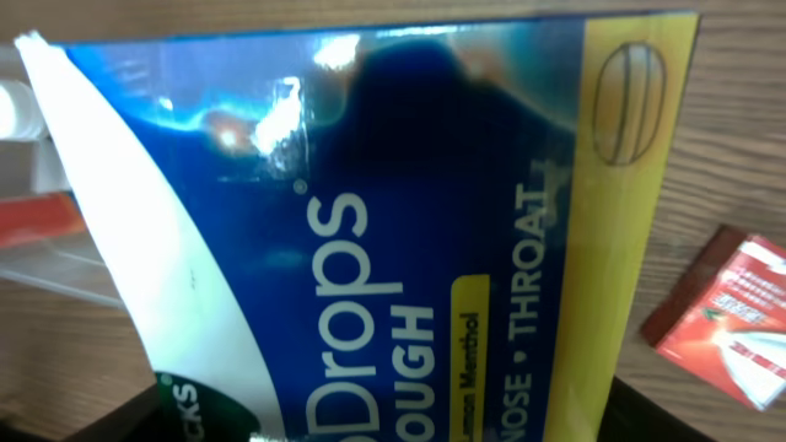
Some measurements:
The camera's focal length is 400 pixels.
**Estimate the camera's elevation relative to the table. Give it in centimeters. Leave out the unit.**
27.9

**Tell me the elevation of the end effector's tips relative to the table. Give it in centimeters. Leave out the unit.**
19.3

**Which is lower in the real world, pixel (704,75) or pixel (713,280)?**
pixel (704,75)

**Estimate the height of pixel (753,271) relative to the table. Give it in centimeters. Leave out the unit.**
3.1

